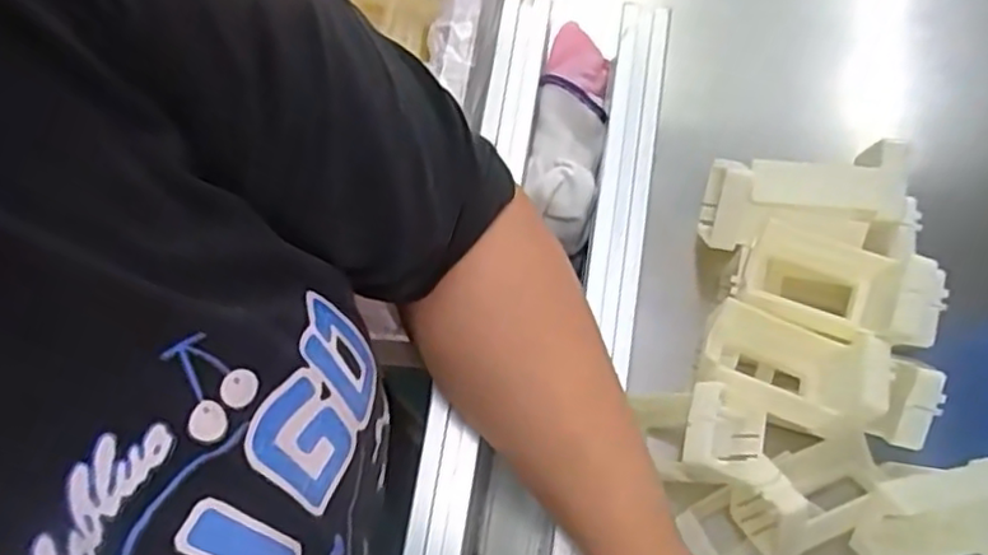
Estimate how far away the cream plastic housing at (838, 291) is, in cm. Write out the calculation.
Edge pixels: (738, 259), (942, 310)
Physical size ≈ 13.6 cm
Apparent size = √((942 - 738)² + (310 - 259)²) = 210 px
Focal length ≈ 780 px
Distance from the camera = focal length × physical size / apparent size = 780 × 13.6 / 210 = 50.5 cm
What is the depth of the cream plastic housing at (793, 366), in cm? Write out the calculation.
Edge pixels: (701, 345), (890, 395)
Physical size ≈ 11.9 cm
Apparent size = √((890 - 701)² + (395 - 345)²) = 196 px
Distance from the camera = focal length × physical size / apparent size = 780 × 11.9 / 196 = 47.4 cm
